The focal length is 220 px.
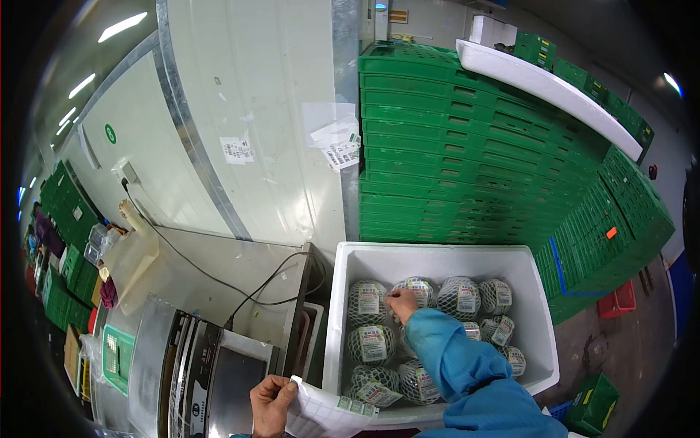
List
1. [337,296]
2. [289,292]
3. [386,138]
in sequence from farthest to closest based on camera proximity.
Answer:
1. [289,292]
2. [337,296]
3. [386,138]

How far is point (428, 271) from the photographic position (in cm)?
58.8

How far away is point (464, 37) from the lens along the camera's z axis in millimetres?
3419

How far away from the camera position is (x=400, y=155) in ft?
1.319

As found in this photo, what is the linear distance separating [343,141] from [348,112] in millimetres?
64

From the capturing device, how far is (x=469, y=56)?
0.224 metres

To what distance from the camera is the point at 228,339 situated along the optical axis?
0.432m

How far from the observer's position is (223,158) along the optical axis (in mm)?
466

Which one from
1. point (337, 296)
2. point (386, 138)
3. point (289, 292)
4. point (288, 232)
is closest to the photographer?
point (386, 138)

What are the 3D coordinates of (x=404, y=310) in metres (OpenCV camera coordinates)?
(0.095, 0.206, 0.461)

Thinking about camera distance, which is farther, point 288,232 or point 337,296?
point 288,232

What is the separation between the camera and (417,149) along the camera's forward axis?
38.8 cm

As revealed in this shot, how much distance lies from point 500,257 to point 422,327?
32.5 cm

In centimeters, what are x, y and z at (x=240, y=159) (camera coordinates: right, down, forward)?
(-29.1, -13.9, 46.8)

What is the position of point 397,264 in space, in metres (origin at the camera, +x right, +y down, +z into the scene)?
(0.091, 0.118, 0.552)

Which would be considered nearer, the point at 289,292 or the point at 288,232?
the point at 289,292

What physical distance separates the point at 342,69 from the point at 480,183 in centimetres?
34.7

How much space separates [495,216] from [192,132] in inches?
30.80

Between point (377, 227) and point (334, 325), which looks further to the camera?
point (377, 227)

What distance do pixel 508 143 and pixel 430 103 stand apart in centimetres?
17.3

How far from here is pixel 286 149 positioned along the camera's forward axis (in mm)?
440

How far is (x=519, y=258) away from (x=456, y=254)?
21.4 centimetres

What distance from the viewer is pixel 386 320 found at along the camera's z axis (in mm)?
526
